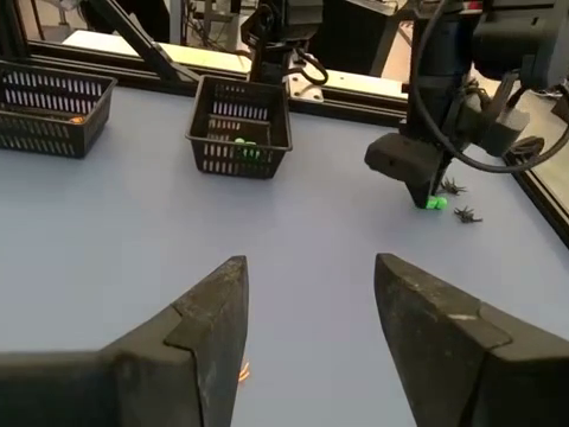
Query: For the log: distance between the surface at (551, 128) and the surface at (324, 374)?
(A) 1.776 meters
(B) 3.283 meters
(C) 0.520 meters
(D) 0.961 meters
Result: (B)
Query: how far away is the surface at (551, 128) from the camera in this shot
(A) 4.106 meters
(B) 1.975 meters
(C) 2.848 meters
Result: (C)
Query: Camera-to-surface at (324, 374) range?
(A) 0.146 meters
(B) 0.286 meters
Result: (B)
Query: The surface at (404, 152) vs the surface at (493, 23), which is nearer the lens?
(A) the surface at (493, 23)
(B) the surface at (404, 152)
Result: (A)
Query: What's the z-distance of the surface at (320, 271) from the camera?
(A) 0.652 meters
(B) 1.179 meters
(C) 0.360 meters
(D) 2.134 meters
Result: (C)
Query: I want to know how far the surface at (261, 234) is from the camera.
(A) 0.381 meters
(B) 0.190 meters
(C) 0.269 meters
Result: (A)
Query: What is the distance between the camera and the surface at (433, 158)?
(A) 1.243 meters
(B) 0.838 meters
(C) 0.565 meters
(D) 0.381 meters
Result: (D)
